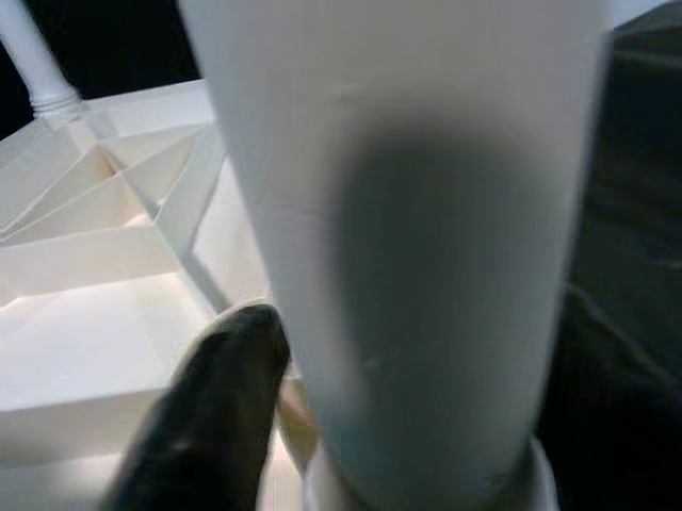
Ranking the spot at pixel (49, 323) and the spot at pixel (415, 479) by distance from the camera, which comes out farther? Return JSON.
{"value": "spot at pixel (49, 323)"}
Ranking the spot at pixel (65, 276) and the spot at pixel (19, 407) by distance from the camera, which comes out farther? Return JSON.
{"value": "spot at pixel (65, 276)"}
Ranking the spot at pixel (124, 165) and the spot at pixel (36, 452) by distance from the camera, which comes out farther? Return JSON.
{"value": "spot at pixel (124, 165)"}
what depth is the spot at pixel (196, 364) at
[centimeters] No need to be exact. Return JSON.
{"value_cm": 7}
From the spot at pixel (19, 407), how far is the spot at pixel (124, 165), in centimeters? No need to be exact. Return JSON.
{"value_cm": 22}
